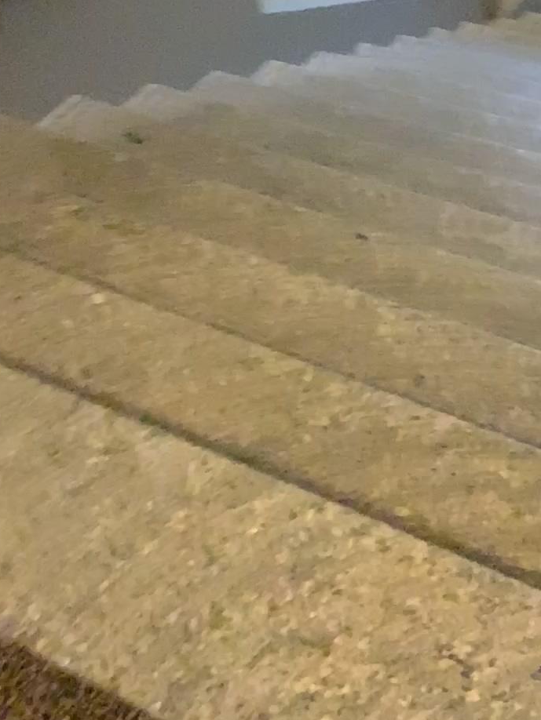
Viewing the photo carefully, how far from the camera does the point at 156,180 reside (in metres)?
3.01

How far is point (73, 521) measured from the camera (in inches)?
67.2

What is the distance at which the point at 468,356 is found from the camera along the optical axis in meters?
2.27

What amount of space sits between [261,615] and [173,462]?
281 mm

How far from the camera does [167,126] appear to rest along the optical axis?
351 centimetres

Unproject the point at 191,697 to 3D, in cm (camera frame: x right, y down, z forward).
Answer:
(-9, 39, 151)

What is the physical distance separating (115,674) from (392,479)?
54cm

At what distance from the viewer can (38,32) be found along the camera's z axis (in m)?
3.32

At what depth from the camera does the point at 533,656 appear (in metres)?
1.49

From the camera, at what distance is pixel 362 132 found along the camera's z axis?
12.1 feet

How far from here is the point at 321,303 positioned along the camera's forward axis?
2.42m

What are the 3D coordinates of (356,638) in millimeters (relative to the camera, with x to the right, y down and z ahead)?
(104, 333, 1536)

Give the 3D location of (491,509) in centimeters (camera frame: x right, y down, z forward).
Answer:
(32, 22, 183)

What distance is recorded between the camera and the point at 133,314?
2.27 metres
